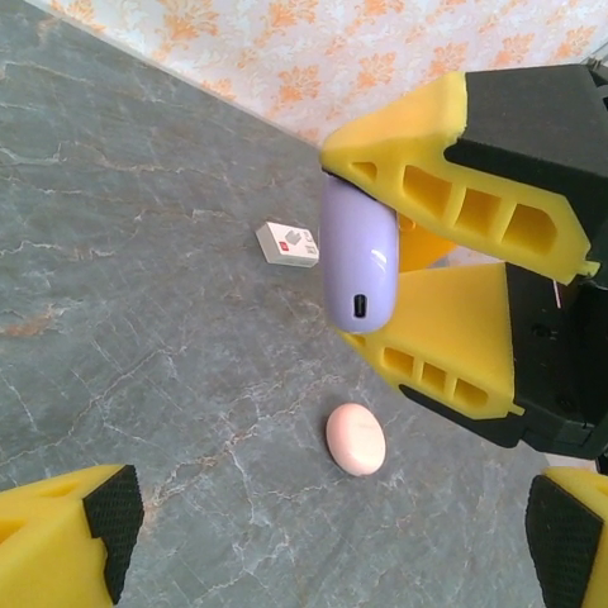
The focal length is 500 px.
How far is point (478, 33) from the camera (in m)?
0.566
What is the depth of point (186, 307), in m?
0.304
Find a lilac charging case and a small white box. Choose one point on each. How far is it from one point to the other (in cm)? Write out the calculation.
Lilac charging case: pixel (357, 237), depth ≈ 11.9 cm
Small white box: pixel (288, 246), depth ≈ 39.6 cm
Gap across the image ≈ 4.9 cm
Depth gap = 39.6 - 11.9 = 27.7 cm
Total distance = sqrt(gap across the image^2 + depth gap^2) = sqrt(4.9^2 + 27.7^2) = 28.1 cm
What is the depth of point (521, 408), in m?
0.136
